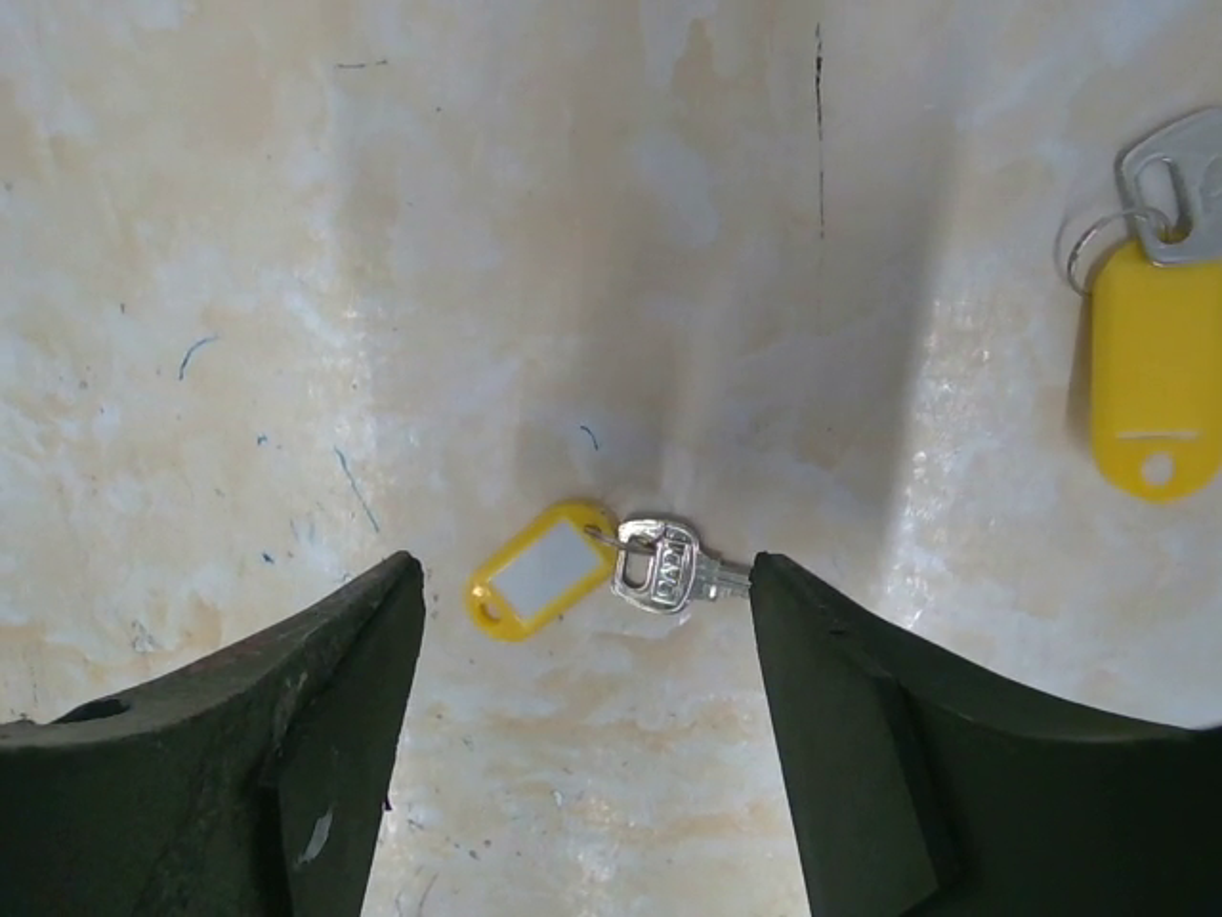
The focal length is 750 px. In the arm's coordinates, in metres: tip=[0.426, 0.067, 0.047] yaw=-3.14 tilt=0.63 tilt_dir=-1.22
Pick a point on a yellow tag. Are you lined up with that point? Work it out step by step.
Yellow tag: at (1156, 316)
Going straight down, the gripper lands at: (625, 513)
Gap right in the image: about 0.100 m
Gap up in the image: about 0.052 m
Image right, in the arm's axes = (cos(yaw), sin(yaw)) = (cos(-3.14), sin(-3.14)) = (-1.000, -0.002)
Image up, in the arm's axes = (-sin(yaw), cos(yaw)) = (0.002, -1.000)
Move = gap right * image right + gap up * image up = 0.100 * (-1.000, -0.002) + 0.052 * (0.002, -1.000) = (-0.100, -0.052) m
Target = tip + move = (0.426, 0.067) + (-0.100, -0.052) = (0.326, 0.015) m
Length of the move = sqrt((-0.100)^2 + (-0.052)^2) = 0.113 m
Lined up (within 0.02 m)? 0.113 >= 0.02, so no
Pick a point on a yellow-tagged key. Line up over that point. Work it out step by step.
Yellow-tagged key: at (554, 562)
Going straight down, the gripper lands at: (625, 513)
Gap right in the image: about -0.017 m
Gap up in the image: about -0.015 m
Image right, in the arm's axes = (cos(yaw), sin(yaw)) = (cos(-3.14), sin(-3.14)) = (-1.000, -0.002)
Image up, in the arm's axes = (-sin(yaw), cos(yaw)) = (0.002, -1.000)
Move = gap right * image right + gap up * image up = -0.017 * (-1.000, -0.002) + (-0.015) * (0.002, -1.000) = (0.017, 0.015) m
Target = tip + move = (0.426, 0.067) + (0.017, 0.015) = (0.443, 0.082) m
Length of the move = sqrt(0.017^2 + 0.015^2) = 0.023 m
Already lined up (within 0.02 m)? 0.023 >= 0.02, so no
